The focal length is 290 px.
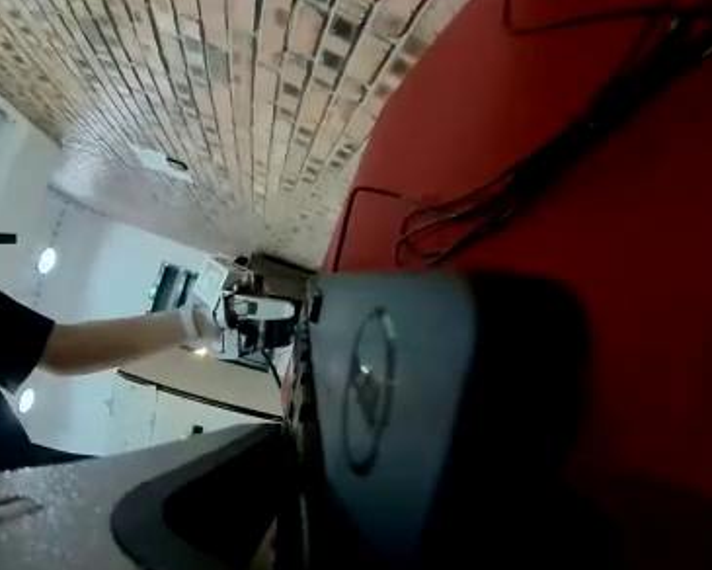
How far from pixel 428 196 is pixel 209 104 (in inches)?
31.89

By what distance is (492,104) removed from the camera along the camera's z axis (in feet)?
0.552

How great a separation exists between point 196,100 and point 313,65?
16.98 inches

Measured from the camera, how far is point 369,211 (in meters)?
0.359

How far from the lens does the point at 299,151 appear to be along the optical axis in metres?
0.868

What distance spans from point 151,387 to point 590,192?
9.499 feet

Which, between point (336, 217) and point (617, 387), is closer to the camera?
point (617, 387)

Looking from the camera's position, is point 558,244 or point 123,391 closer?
point 558,244

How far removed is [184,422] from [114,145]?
217.2cm

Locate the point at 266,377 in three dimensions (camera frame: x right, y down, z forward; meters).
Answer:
(-0.996, 1.029, 3.128)

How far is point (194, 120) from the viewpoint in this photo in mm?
810

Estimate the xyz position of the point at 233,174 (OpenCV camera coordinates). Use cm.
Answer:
(-54.9, -49.0, 121.6)

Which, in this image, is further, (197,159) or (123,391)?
(123,391)

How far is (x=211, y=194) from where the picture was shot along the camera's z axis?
5.253ft

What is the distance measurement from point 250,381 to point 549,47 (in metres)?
3.249

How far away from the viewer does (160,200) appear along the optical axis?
2136mm

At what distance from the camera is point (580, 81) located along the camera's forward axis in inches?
3.89

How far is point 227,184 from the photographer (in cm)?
135.9

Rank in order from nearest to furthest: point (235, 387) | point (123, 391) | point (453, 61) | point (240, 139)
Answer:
point (453, 61)
point (240, 139)
point (123, 391)
point (235, 387)

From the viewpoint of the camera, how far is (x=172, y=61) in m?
0.546

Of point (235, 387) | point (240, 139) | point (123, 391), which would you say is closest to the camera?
point (240, 139)

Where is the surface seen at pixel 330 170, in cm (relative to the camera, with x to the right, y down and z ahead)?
(-8.5, -37.8, 93.8)

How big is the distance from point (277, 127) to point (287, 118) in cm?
7.0
